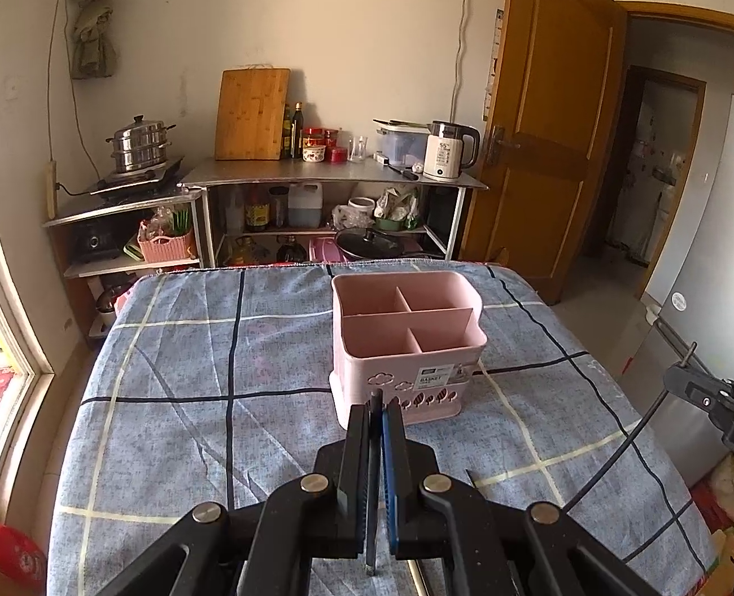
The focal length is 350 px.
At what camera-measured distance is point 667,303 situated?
29.94 inches

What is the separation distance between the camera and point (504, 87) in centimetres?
120.3

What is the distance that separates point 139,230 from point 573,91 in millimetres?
2017

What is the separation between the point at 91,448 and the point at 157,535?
0.467 feet

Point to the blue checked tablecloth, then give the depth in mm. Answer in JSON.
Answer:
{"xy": [168, 437], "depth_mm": 313}

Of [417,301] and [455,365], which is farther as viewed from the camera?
[417,301]

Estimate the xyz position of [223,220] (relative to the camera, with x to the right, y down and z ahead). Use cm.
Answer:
(-65.1, -36.1, 146.4)

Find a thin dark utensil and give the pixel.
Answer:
(372, 494)

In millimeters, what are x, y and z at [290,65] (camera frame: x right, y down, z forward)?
(-355, -1073, 1307)

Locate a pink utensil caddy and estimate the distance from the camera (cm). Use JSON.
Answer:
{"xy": [408, 338], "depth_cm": 35.5}

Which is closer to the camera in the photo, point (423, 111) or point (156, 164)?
point (156, 164)

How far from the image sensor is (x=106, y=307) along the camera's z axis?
1.273 metres

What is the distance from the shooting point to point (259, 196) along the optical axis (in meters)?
1.500

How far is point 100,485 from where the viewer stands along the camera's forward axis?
0.801 ft

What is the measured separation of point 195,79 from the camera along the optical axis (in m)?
1.222

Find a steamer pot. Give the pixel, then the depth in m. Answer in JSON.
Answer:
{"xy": [138, 147], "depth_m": 1.049}

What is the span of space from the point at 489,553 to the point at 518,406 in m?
0.394

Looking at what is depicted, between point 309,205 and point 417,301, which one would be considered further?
point 309,205

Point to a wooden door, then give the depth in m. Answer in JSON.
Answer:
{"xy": [546, 116], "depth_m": 1.292}

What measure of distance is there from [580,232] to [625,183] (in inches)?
68.82

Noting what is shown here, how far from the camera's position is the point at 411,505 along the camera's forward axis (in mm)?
71

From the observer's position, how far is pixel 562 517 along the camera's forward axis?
5.7 cm
